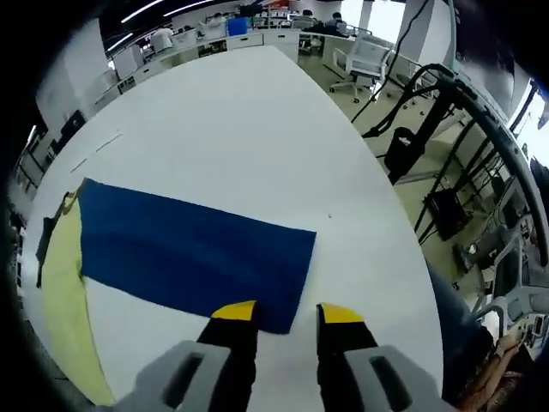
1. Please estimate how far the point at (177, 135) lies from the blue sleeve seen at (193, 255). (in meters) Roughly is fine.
0.18 m
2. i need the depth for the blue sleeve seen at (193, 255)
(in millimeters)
128 mm
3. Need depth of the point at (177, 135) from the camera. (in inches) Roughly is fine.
8 in
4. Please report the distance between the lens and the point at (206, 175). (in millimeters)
172 mm
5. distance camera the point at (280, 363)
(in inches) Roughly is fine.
4 in
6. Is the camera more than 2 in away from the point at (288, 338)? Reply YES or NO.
YES
